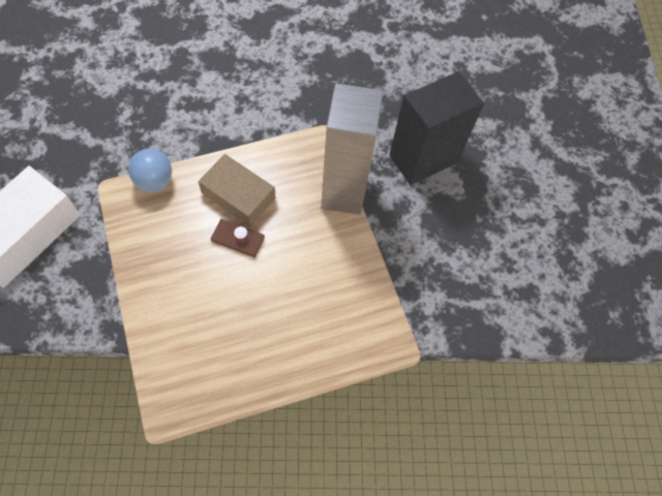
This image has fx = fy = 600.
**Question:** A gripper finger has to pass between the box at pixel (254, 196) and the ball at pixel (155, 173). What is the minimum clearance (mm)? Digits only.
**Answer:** 39

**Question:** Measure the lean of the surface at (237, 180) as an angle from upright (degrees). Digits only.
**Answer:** 90

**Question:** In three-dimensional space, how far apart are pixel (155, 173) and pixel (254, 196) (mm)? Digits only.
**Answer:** 131

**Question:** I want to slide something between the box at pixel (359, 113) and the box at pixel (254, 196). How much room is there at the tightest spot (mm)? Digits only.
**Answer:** 62

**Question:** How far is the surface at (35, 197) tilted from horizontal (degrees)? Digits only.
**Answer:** 0

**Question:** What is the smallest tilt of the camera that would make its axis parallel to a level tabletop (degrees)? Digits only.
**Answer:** 65

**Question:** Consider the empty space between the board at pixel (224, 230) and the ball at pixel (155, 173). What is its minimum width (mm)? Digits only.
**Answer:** 85

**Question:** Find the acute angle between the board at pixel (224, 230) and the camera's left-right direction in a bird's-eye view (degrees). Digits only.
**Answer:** 21

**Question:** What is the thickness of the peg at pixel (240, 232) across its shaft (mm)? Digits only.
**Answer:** 16

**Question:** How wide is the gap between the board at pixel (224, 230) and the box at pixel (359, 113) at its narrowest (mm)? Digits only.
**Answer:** 85

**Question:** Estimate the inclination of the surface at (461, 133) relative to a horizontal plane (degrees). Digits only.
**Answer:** 90

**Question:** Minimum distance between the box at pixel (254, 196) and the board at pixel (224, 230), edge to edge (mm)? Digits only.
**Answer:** 6

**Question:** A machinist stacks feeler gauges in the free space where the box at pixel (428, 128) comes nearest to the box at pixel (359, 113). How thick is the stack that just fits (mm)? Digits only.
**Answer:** 45

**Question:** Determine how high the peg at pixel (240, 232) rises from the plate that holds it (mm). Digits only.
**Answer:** 13

